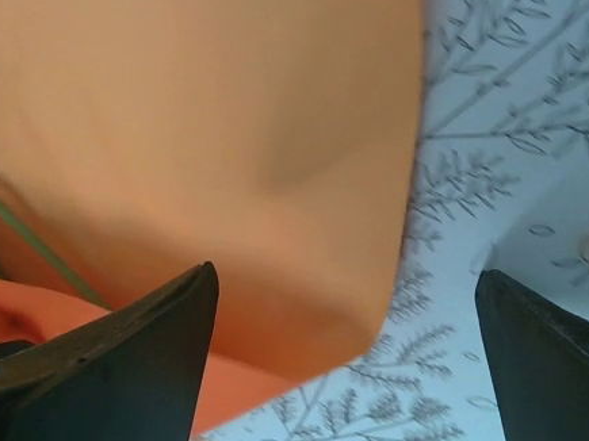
Do you think the spot at (x=251, y=181) or the spot at (x=67, y=195) is closer to the camera?
=> The spot at (x=251, y=181)
ok so the spot at (x=202, y=57) and the spot at (x=504, y=25), which one is further away from the camera in this shot
=> The spot at (x=202, y=57)
Could you work out the distance between the spot at (x=294, y=428) and the spot at (x=67, y=195) (metres)?
=> 0.132 m
How far from the camera would you say the spot at (x=507, y=226) is (metres)?
=> 0.136 m
